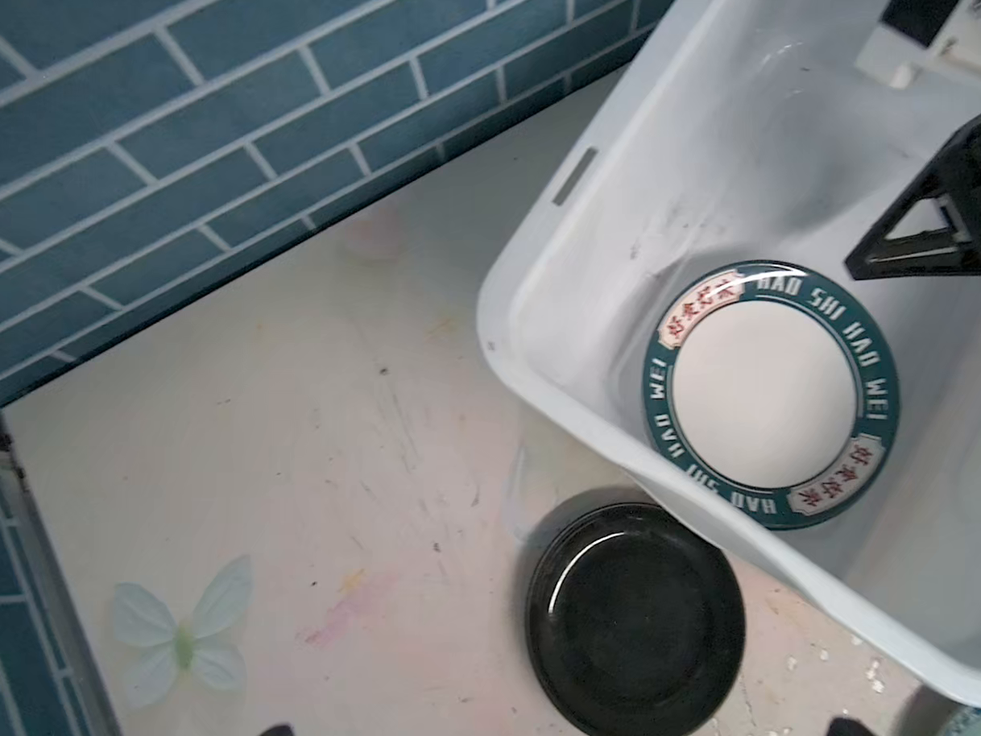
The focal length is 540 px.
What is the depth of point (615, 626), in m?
0.38
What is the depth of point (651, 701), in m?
0.37
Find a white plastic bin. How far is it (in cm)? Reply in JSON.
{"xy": [742, 151], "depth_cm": 44.3}
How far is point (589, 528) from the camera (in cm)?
38.0
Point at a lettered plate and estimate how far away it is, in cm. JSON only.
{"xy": [768, 370], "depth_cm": 40.5}
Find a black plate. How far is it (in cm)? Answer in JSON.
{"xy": [635, 618], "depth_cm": 37.9}
